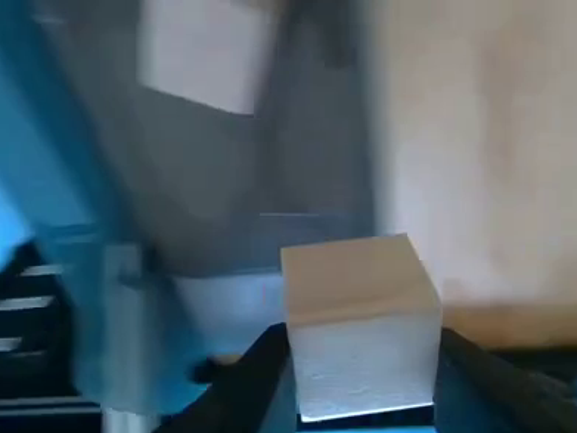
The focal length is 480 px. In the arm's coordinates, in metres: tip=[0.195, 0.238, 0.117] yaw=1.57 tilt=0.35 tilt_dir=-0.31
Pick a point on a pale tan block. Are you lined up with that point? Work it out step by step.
Pale tan block: pixel (356, 328)
Spot straight below the gripper: (368, 343)
Gap right in the picture ≈ -0.003 m
Gap up in the picture ≈ 0.016 m
Picture right, in the arm's axes = (cos(yaw), sin(yaw)) = (cos(1.57), sin(1.57)) = (0.001, 1.000)
Picture up, in the arm's axes = (-sin(yaw), cos(yaw)) = (-1.000, 0.001)
Move = gap right · picture right + gap up · picture up = -0.003 · (0.001, 1.000) + 0.016 · (-1.000, 0.001) = (-0.016, -0.003) m
Target = tip + move = (0.195, 0.238) + (-0.016, -0.003) = (0.179, 0.235) m
Distance to move = √((-0.016)² + (-0.003)²) = 0.016 m
Lined up (within 0.02 m)? 0.016 < 0.02, so yes
